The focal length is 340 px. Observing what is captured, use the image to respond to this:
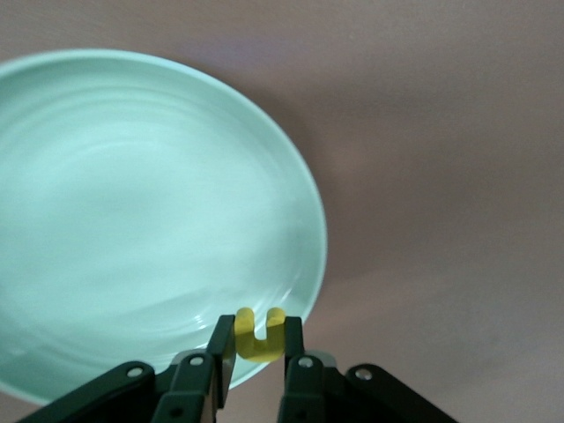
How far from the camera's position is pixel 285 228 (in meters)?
0.191

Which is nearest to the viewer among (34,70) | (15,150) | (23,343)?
(34,70)

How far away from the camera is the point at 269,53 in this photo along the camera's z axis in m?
0.167

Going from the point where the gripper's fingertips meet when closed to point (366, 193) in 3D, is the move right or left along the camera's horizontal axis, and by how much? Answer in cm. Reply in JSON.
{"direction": "right", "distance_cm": 6.0}

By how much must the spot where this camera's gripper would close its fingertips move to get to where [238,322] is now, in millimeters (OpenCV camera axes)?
(-9, -12, -15)

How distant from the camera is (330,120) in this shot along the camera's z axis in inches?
7.27

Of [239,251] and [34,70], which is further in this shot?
[239,251]

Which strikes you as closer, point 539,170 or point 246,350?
point 246,350

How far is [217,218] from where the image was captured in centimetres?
19.0

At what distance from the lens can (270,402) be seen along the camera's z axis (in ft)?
0.825

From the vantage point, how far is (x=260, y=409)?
252 millimetres

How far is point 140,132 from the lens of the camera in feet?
0.548

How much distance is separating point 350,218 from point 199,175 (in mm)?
92

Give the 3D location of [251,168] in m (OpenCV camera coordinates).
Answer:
(-0.017, -0.023, 0.179)

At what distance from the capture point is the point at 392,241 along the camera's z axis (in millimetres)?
219

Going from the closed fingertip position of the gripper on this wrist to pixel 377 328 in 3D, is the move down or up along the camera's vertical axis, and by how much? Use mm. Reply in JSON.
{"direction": "down", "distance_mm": 23}

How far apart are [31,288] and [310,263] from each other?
153 millimetres

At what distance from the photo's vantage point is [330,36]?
17.0 centimetres

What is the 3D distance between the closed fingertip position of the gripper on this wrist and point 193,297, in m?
0.061

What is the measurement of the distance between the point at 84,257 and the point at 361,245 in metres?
0.161

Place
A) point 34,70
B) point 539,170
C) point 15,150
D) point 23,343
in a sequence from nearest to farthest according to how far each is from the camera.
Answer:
point 34,70, point 15,150, point 23,343, point 539,170

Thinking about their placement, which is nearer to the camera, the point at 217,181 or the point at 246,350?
the point at 246,350

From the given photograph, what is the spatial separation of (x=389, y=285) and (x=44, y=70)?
0.724 feet

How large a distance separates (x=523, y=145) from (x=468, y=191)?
1.68 inches

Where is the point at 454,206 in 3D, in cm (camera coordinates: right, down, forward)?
(10.9, -0.4, 21.8)

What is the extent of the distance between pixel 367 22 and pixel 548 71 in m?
0.115

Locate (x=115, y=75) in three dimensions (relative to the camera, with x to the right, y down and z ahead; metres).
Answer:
(-0.073, -0.060, 0.146)
